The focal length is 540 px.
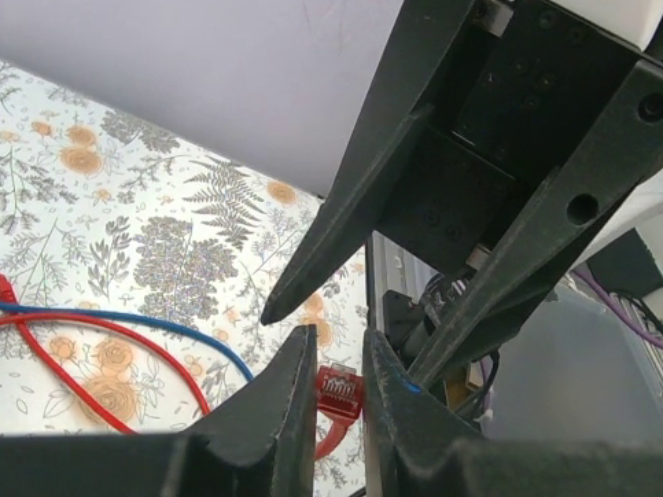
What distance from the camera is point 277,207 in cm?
67.9

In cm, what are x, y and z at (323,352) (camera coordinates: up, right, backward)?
(-10.7, -0.8, -54.9)

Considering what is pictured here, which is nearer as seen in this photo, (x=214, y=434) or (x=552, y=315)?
(x=214, y=434)

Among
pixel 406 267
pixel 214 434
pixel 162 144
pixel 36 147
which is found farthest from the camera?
pixel 406 267

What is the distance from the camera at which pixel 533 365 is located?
0.710 m

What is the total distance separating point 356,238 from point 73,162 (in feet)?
1.562

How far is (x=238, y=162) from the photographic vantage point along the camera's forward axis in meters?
0.707

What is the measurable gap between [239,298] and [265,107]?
276 millimetres

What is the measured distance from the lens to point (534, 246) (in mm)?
153

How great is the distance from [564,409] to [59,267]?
609mm

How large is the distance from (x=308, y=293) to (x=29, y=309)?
1.145ft

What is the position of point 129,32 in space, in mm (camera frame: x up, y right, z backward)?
(252, -235, -642)

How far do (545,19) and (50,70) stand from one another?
664 mm

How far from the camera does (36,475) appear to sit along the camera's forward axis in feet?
0.105

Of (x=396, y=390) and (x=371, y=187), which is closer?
(x=396, y=390)

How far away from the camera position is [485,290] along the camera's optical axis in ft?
0.499

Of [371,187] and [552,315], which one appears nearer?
[371,187]

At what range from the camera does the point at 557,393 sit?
2.277 feet

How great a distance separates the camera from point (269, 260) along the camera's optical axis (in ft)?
1.987

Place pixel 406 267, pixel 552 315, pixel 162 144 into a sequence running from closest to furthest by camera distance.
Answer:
1. pixel 162 144
2. pixel 406 267
3. pixel 552 315

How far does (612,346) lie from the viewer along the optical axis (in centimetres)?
85.3

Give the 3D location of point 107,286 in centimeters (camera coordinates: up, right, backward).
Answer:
(-3.4, -19.9, -48.2)
